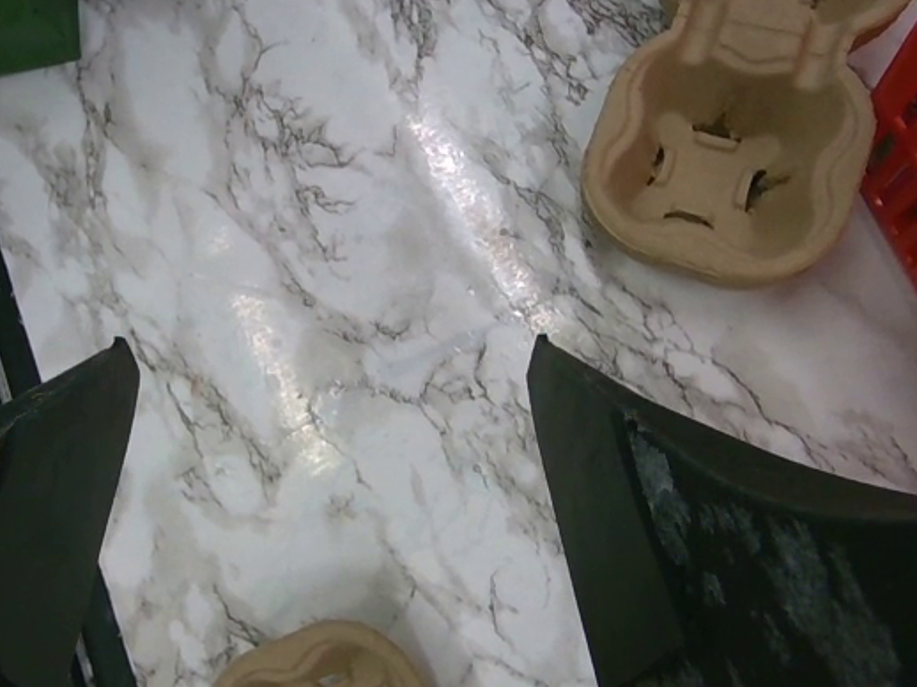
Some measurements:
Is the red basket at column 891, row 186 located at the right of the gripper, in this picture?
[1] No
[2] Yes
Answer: [2]
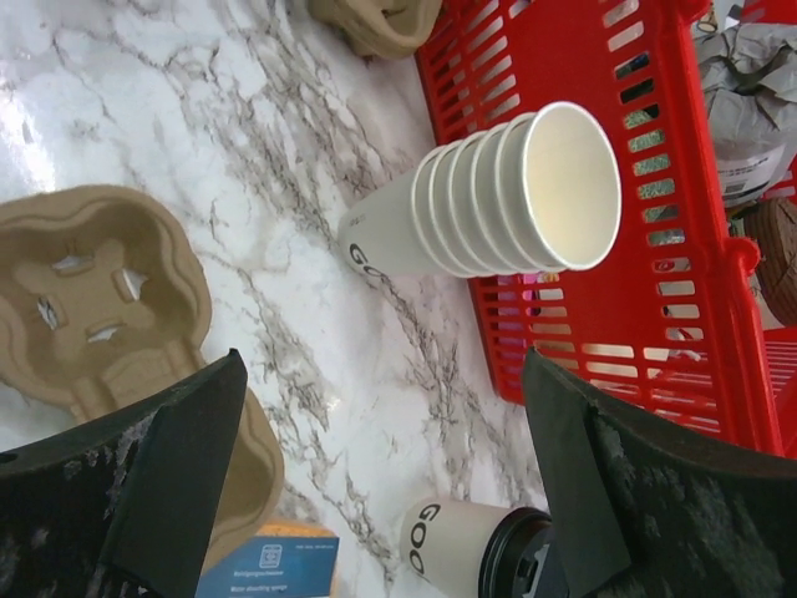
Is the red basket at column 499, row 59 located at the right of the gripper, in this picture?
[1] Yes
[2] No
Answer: [1]
